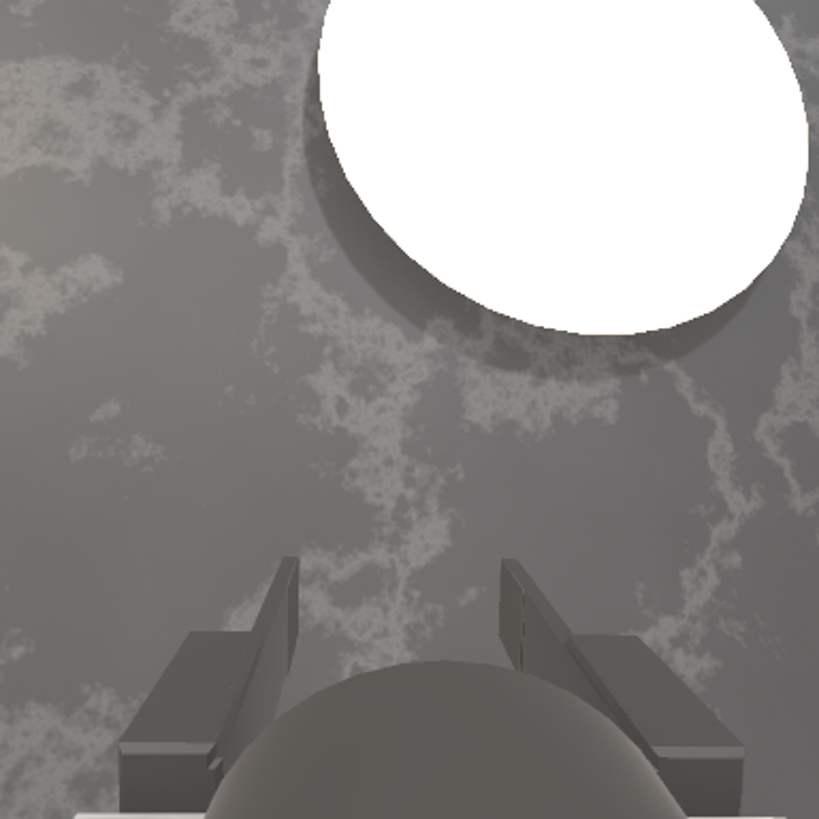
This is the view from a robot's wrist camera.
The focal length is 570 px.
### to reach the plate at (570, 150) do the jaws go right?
yes

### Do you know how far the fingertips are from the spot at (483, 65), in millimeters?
About 226 mm from the spot at (483, 65).

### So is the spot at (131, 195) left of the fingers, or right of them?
Easy: left.

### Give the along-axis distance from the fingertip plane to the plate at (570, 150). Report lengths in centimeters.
It's 9.6 cm.

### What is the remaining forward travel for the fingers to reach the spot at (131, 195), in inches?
Estimated 2.7 in.

